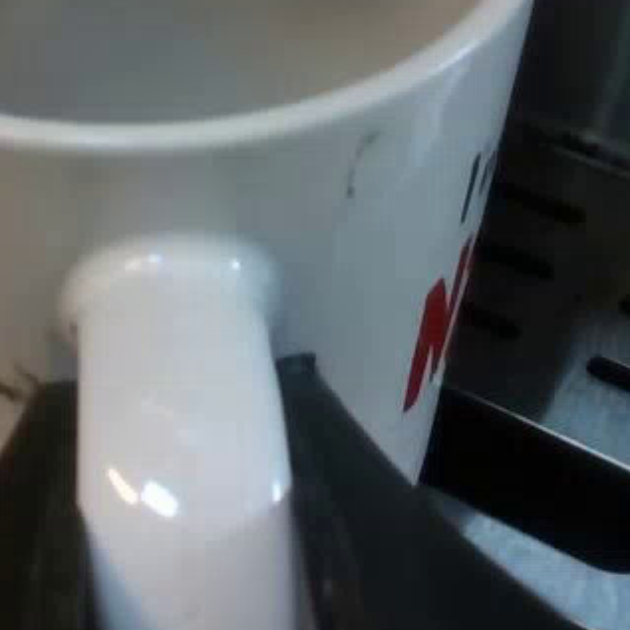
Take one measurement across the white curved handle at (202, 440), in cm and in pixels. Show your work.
Physical size ≈ 1.5 cm
Edge pixels: (78, 450), (284, 435)
Size in the image = √((284 - 78)² + (450 - 435)²) = 207 px
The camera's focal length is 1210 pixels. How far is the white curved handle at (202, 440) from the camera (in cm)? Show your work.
Distance from the camera = focal length × physical size / size in the image = 1210 × 1.5 / 207 = 8.8 cm
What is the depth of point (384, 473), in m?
0.086
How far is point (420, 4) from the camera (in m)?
0.149
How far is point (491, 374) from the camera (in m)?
0.208
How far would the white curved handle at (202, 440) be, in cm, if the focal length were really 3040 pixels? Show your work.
Distance from the camera = focal length × physical size / size in the image = 3040 × 1.5 / 207 = 22.0 cm
